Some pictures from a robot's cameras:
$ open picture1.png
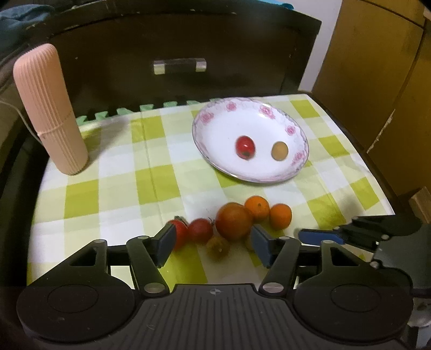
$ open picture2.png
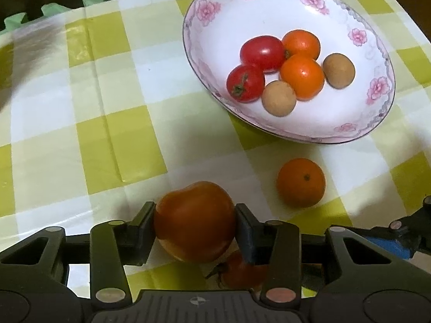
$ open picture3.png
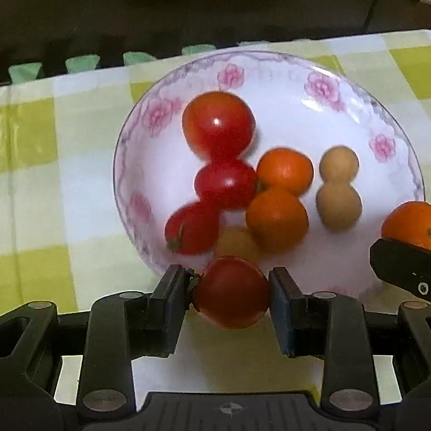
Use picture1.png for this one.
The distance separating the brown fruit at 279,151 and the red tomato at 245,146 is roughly 6 cm.
